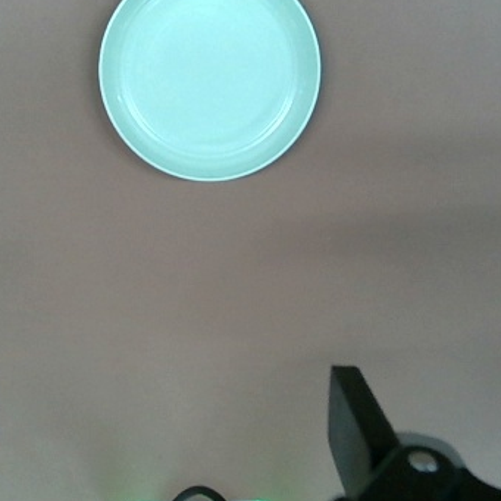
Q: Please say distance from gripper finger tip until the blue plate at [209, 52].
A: 397 mm
